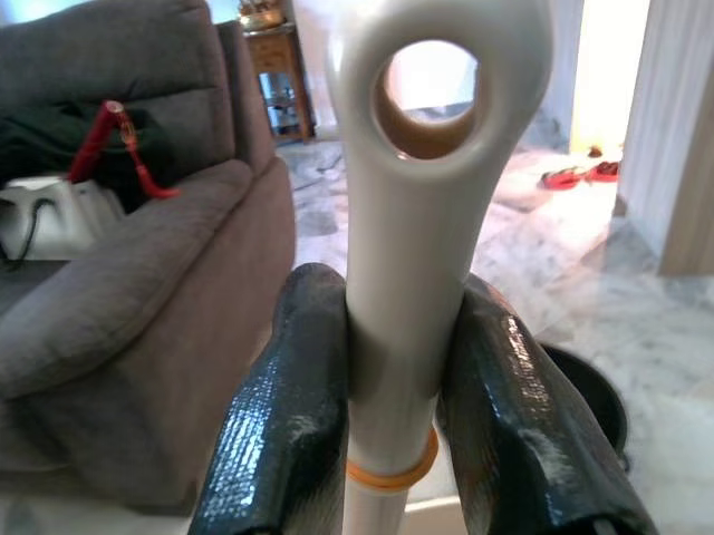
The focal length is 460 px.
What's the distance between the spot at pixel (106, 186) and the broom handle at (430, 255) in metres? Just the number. 1.052
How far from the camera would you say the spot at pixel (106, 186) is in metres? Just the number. 0.958
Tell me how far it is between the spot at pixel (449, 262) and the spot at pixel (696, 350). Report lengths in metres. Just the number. 1.249
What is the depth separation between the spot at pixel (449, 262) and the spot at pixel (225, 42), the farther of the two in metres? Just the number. 1.026
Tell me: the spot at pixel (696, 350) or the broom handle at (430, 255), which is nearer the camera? broom handle at (430, 255)
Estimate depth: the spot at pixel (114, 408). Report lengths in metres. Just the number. 0.779
